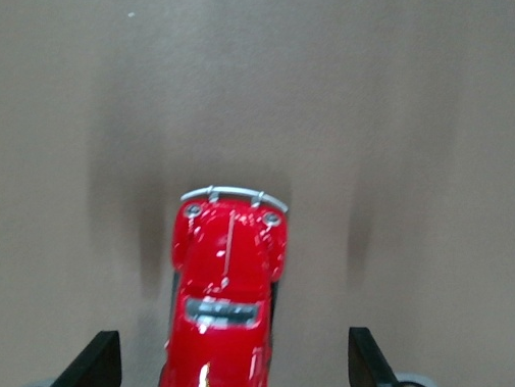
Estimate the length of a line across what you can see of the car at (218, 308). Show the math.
Actual size: about 3.7 cm
Edges: (172, 304), (272, 314)
Size in the image = sqrt((272 - 172)^2 + (314 - 304)^2) = 100 px
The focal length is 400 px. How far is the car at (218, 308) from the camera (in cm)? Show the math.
Distance from the camera = focal length * actual size / size in the image = 400 * 3.7 / 100 = 14.8 cm
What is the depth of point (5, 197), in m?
0.164
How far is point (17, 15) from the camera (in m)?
0.157
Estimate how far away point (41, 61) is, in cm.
16.0
